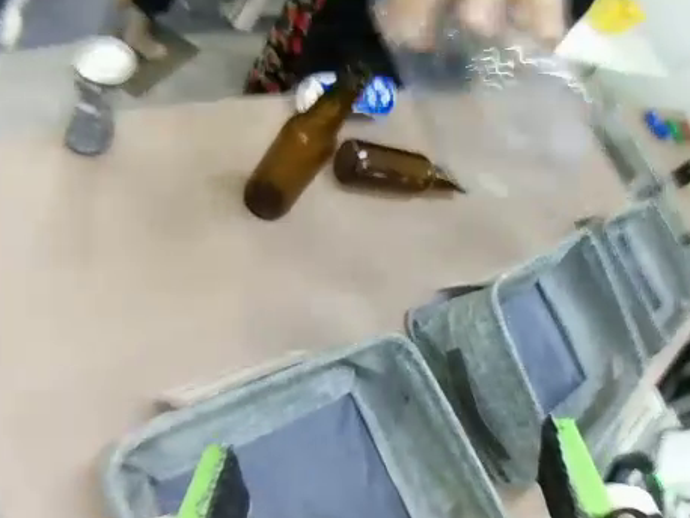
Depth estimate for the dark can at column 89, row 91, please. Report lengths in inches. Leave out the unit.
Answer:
16.3
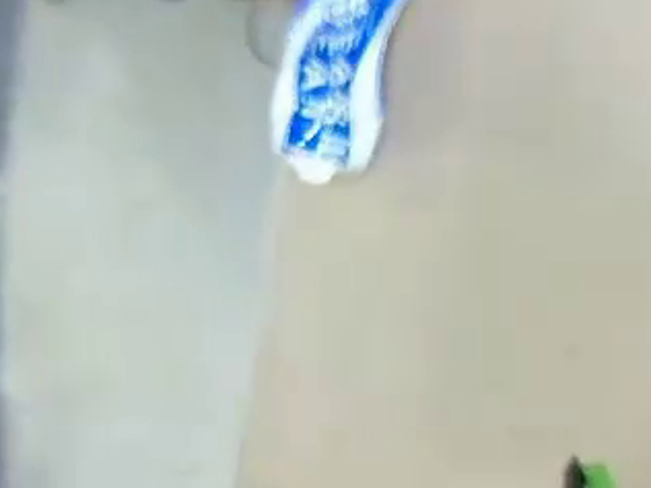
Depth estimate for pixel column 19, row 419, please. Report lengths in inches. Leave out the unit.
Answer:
69.0
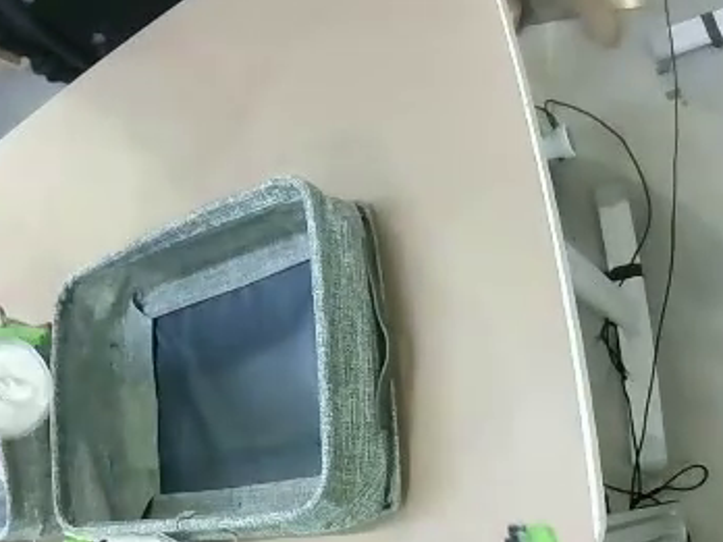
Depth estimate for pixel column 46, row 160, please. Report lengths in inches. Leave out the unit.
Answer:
33.3
